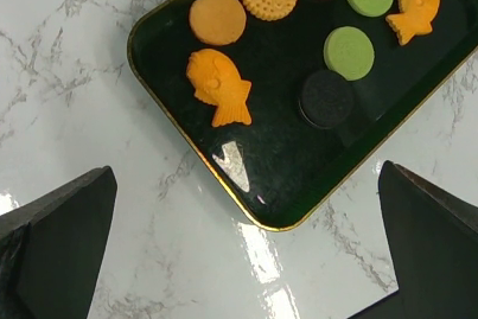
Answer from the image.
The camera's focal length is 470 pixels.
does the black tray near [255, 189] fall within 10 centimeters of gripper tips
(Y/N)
N.
